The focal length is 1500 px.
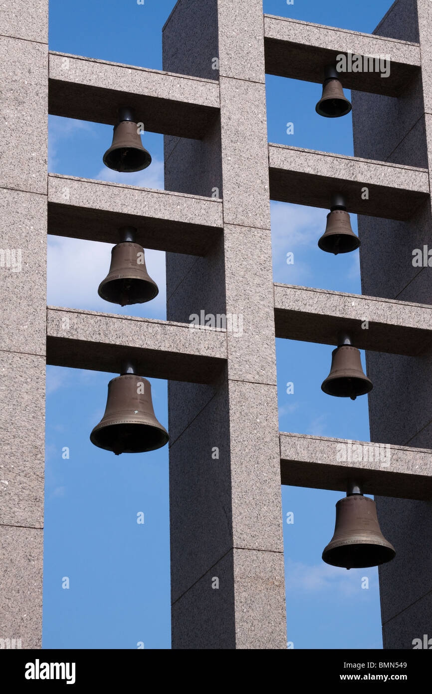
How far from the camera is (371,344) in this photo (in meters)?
18.3

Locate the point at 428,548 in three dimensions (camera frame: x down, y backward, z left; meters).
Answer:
(2.39, -17.81, -2.53)

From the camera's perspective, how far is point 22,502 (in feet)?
49.3

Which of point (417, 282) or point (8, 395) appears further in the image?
point (417, 282)

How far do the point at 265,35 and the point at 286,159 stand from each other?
1824 millimetres

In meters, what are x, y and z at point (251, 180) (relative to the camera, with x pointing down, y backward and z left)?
(-1.97, -17.80, -0.42)

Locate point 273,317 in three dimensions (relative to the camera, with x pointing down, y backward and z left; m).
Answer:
(-0.33, -16.95, -0.65)

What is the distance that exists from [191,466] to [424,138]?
543 cm

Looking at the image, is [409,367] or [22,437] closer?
[22,437]

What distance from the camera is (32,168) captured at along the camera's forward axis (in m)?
16.9

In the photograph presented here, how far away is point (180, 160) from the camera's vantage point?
1969cm

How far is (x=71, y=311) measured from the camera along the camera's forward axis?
16.3m

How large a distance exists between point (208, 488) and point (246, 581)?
1492mm

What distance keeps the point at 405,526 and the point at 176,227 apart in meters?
4.65

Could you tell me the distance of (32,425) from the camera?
15.4 metres

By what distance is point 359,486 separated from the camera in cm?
1705

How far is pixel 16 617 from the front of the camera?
1447cm

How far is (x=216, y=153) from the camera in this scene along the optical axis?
1808cm

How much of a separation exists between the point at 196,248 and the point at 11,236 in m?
2.54
